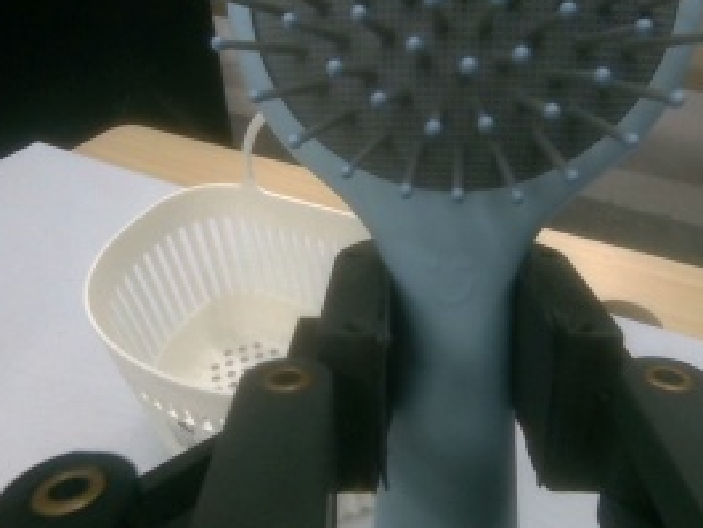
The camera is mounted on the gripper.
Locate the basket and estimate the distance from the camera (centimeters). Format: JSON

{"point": [218, 314], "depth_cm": 34.1}

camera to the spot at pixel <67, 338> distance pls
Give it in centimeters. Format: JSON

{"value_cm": 37.6}

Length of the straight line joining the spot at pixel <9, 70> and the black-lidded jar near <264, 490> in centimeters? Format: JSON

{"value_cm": null}

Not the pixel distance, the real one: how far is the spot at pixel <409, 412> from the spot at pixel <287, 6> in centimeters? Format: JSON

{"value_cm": 6.3}

